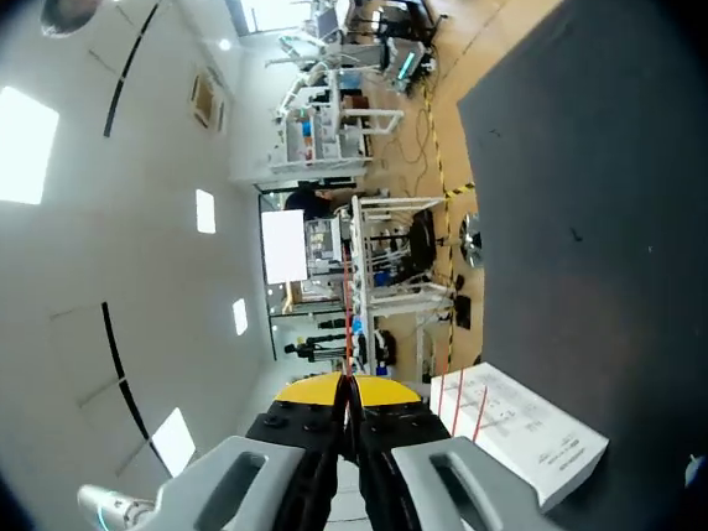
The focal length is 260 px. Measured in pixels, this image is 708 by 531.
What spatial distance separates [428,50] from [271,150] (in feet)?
10.976

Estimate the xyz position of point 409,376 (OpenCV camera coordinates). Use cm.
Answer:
(73.4, 147.6, 319.0)

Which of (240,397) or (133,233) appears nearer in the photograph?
(133,233)

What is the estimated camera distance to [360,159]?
4156 millimetres

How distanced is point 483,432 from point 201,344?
11.505 ft

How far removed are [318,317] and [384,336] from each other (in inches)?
86.15

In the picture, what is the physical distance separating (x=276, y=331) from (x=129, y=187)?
15.585ft

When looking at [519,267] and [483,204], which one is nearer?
[519,267]

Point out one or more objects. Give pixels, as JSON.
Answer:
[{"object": "thin red tape", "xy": [348, 331]}]

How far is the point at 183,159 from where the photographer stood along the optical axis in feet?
8.256

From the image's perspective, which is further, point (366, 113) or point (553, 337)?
point (366, 113)

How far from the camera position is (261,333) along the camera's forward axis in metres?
5.671

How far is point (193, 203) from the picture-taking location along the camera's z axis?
2887mm

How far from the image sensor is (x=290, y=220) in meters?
2.131

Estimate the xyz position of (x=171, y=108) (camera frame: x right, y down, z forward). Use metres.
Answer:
(-2.056, -1.777, 2.004)

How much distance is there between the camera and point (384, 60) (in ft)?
5.868

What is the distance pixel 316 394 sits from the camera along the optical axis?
8.1 cm

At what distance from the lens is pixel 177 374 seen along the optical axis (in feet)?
7.172
